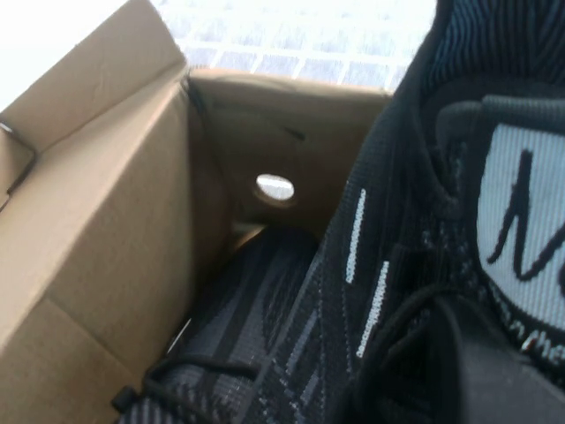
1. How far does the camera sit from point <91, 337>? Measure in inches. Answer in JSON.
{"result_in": 9.6}
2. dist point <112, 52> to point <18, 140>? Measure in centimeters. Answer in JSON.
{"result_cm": 13.3}
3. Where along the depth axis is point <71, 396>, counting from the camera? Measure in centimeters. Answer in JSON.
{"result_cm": 23.9}
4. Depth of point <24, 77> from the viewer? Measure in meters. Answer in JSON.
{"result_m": 0.417}
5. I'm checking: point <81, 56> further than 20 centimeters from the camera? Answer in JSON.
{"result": true}
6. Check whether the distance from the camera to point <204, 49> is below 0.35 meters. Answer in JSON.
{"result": false}
